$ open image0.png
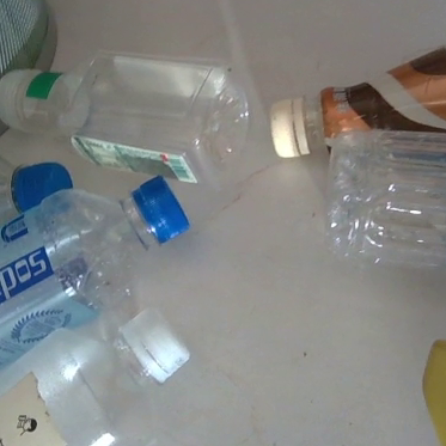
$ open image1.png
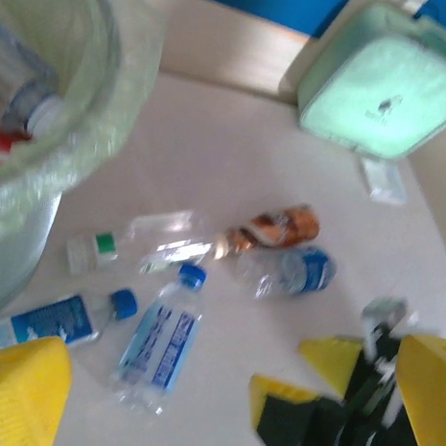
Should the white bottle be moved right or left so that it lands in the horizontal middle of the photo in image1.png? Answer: left
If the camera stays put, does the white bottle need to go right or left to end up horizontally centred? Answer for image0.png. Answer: right
